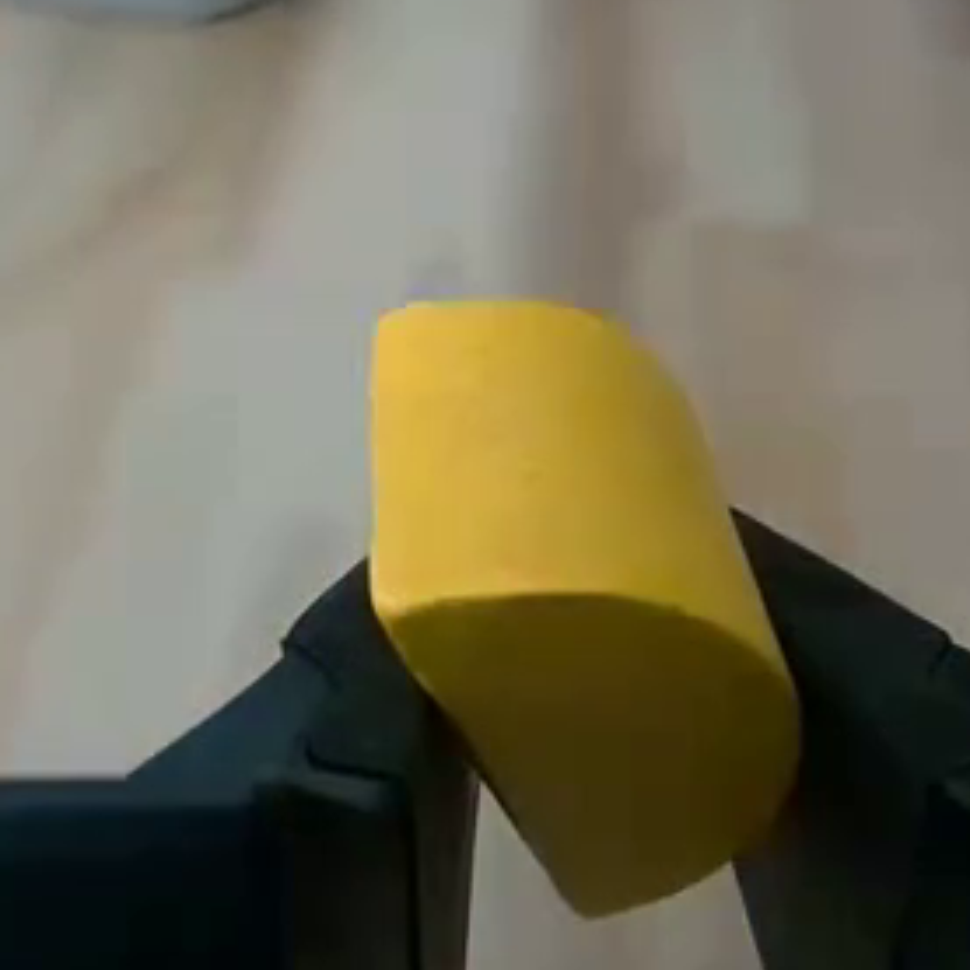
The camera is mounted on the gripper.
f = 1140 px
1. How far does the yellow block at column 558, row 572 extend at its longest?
0.049 m
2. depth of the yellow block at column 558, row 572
0.071 m
